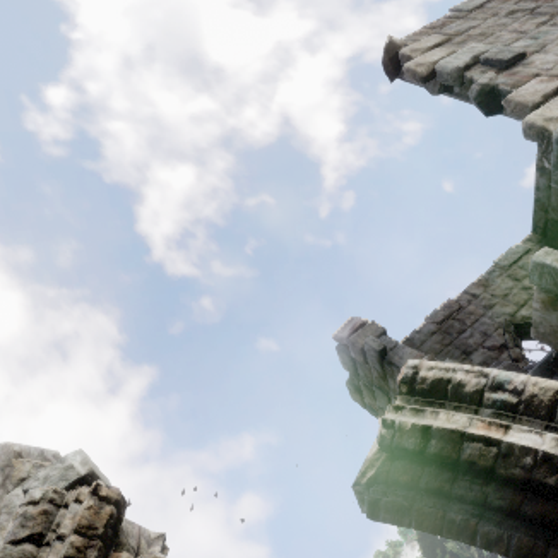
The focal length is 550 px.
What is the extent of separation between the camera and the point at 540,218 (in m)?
11.7

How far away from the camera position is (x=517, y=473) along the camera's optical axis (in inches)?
104

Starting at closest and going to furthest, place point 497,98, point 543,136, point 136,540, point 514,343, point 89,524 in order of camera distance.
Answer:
1. point 89,524
2. point 136,540
3. point 543,136
4. point 497,98
5. point 514,343

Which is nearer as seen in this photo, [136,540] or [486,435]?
[486,435]

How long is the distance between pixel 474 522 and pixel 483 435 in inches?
18.4

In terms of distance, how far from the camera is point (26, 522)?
9.66 feet

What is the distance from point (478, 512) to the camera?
2796 mm

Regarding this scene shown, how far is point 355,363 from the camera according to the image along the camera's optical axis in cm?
952

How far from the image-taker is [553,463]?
8.38 ft

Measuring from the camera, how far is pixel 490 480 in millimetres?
2790

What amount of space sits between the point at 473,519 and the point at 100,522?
1.97 metres

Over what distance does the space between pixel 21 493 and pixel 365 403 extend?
7.57m

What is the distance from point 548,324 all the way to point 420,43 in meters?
4.16

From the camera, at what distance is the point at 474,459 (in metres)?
2.75

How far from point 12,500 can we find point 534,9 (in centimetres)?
797

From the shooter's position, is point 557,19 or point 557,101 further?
point 557,19

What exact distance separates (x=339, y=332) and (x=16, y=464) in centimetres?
649

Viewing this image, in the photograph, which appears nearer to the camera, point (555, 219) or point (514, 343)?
point (514, 343)

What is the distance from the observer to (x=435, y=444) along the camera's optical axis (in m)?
2.84

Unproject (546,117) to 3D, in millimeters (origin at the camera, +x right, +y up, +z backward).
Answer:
(2458, 1482, -4886)

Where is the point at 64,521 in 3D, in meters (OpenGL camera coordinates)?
(-1.13, -1.28, -2.98)

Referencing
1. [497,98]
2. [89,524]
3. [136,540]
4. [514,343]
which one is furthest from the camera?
[514,343]

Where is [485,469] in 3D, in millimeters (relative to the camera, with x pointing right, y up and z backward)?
(1050, -964, -2753)
